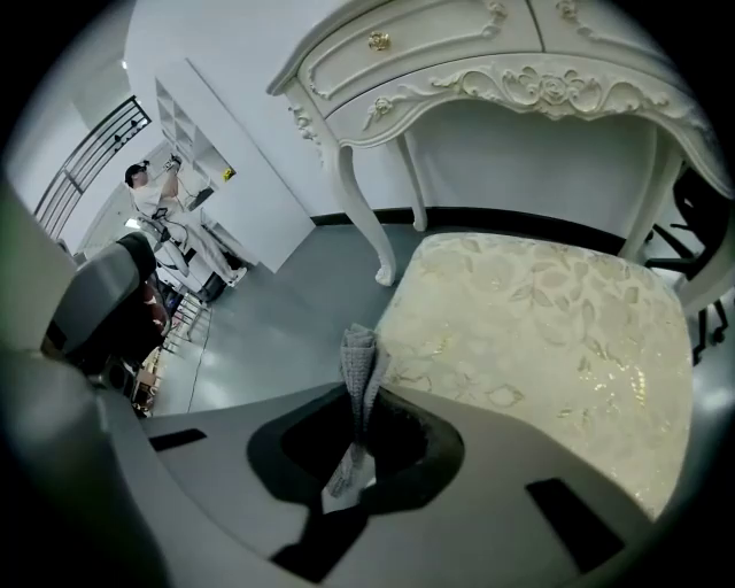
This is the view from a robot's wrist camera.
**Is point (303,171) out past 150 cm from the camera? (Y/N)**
N

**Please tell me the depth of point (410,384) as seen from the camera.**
12.0 cm

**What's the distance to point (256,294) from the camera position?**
134.0 cm

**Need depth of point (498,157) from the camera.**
42.1 cm

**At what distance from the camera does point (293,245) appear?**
137.8 cm

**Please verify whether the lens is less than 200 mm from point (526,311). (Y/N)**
Y

